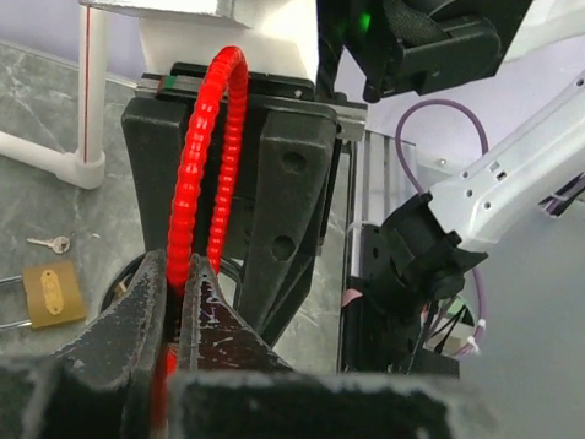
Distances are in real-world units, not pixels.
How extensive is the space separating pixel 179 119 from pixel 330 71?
0.300ft

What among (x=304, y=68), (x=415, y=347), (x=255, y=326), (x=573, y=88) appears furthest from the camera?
(x=415, y=347)

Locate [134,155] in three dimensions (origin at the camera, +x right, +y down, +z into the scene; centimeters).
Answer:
(-5.4, -2.2, 17.4)

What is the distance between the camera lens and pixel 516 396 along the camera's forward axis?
0.607m

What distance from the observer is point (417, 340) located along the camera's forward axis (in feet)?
1.930

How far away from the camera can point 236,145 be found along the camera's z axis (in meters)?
0.176

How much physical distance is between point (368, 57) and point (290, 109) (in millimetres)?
112

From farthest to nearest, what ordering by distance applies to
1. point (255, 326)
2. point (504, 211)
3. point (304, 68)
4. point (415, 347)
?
point (415, 347) → point (504, 211) → point (255, 326) → point (304, 68)

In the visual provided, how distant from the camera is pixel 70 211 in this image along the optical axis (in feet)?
1.831

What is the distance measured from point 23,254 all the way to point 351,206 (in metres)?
0.406

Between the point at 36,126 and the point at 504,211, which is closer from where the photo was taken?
the point at 504,211

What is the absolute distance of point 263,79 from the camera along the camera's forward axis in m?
0.173

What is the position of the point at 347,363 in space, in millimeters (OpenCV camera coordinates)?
(53, 146, 556)

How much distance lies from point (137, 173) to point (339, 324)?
44.1 cm

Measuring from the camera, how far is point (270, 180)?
0.171 m

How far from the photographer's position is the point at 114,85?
711 mm

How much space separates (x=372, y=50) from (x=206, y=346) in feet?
0.682

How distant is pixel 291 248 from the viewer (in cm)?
18.5

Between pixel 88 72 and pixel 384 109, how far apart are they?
0.466m

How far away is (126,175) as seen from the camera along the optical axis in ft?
2.021

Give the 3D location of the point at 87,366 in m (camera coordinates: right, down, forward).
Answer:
(-0.028, 0.020, 0.070)

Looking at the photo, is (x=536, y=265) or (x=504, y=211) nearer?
(x=504, y=211)

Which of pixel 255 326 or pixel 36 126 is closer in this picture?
pixel 255 326
